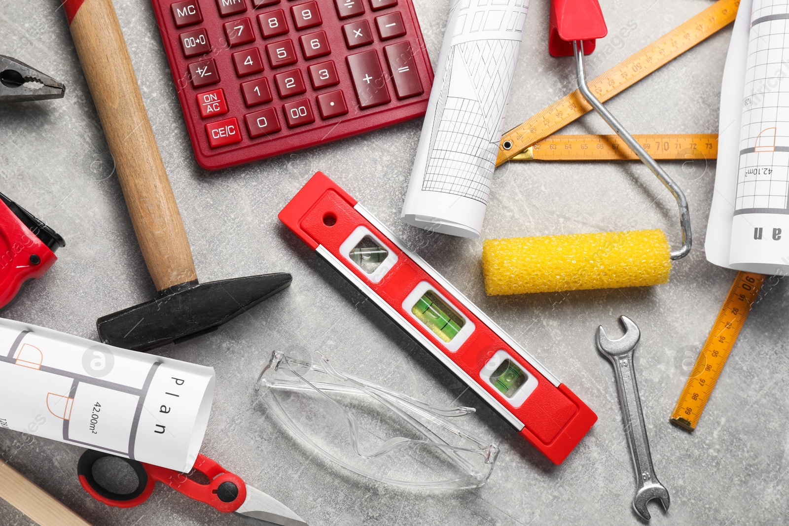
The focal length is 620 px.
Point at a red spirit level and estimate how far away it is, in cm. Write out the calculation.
Location: (438, 316)
Edge pixels: (298, 193), (578, 441)
Apparent size = sqrt((578 - 298)^2 + (441 - 193)^2) = 374 px
True size ≈ 23.1 cm
Distance from the camera = focal length * true size / apparent size = 620 * 23.1 / 374 = 38.3 cm
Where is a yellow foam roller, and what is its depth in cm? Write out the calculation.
Location: (575, 262)
Edge pixels: (482, 268), (670, 256)
Apparent size = sqrt((670 - 482)^2 + (268 - 256)^2) = 188 px
True size ≈ 11.5 cm
Distance from the camera = focal length * true size / apparent size = 620 * 11.5 / 188 = 37.9 cm
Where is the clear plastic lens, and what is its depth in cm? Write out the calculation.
Location: (373, 427)
Edge pixels: (261, 377), (488, 476)
Apparent size = sqrt((488 - 261)^2 + (476 - 377)^2) = 248 px
True size ≈ 15.7 cm
Distance from the camera = focal length * true size / apparent size = 620 * 15.7 / 248 = 39.2 cm
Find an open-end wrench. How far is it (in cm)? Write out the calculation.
Location: (633, 414)
Edge pixels: (619, 316), (649, 518)
Apparent size = sqrt((649 - 619)^2 + (518 - 316)^2) = 204 px
True size ≈ 13.1 cm
Distance from the camera = focal length * true size / apparent size = 620 * 13.1 / 204 = 39.8 cm
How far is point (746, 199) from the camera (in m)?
0.364
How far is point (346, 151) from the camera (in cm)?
39.9
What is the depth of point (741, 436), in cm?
39.8
